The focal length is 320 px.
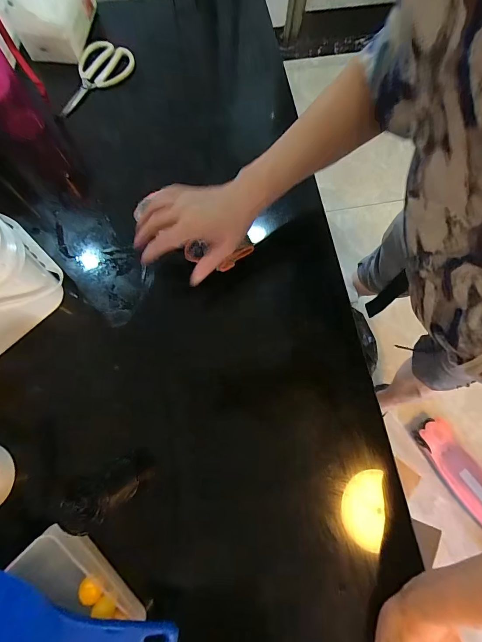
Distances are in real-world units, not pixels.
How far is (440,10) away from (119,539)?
0.80 m

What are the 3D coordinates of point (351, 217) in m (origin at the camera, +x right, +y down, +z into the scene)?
(0.472, -0.444, 1.388)

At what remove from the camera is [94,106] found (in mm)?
577

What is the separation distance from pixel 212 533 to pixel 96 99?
2.795 ft

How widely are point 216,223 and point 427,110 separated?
0.23 metres

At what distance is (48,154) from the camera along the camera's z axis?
0.60 m

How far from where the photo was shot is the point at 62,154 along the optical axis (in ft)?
1.99

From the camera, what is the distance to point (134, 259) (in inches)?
19.17

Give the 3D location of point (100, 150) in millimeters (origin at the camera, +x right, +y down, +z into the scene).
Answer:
(-274, -332, 634)

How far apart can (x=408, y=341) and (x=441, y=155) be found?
986mm

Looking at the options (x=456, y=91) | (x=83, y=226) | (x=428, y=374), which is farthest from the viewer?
(x=428, y=374)

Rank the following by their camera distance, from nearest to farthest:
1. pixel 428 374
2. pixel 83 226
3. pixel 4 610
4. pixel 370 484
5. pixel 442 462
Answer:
pixel 4 610, pixel 83 226, pixel 428 374, pixel 442 462, pixel 370 484

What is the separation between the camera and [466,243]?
0.27m

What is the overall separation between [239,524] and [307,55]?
2144 mm

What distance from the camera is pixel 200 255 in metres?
0.47

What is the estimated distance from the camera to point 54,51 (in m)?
0.56

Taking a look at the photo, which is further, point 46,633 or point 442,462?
point 442,462

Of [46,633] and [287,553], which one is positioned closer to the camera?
[46,633]

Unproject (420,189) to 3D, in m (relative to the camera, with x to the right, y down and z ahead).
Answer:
(0.157, -0.116, 0.285)

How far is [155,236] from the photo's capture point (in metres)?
0.40

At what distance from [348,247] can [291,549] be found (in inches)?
42.39

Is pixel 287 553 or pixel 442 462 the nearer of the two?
pixel 287 553

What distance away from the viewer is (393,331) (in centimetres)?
113.3
